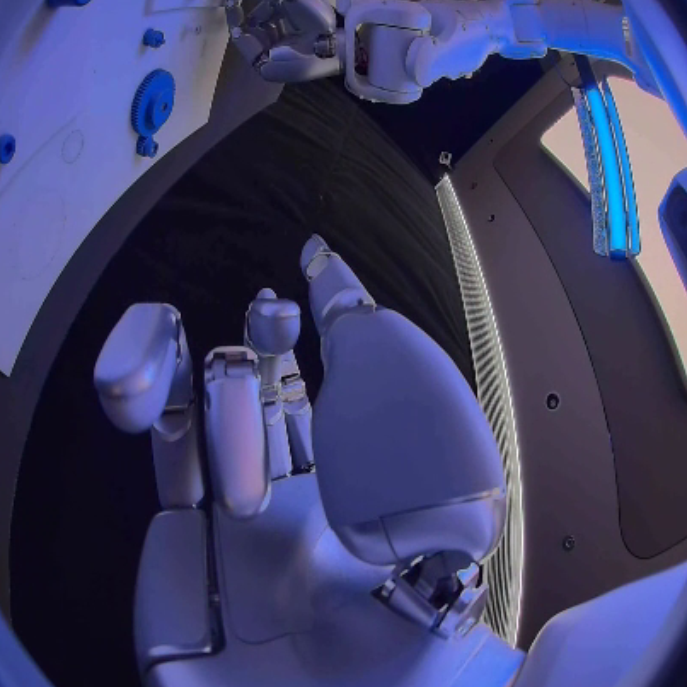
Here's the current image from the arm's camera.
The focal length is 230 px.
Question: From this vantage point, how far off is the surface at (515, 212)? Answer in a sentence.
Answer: I'd estimate 1.55 meters.

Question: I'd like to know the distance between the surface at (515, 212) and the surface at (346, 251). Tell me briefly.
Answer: Straight line: 1.64 meters.

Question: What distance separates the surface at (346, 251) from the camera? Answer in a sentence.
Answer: It's about 1.09 meters away.

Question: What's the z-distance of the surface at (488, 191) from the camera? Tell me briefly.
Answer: Close to 1.89 meters.

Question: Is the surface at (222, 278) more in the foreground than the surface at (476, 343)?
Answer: yes

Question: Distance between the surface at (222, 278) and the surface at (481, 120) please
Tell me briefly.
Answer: Straight line: 3.19 meters.

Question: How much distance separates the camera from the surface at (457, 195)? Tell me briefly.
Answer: Somewhere near 2.33 meters.

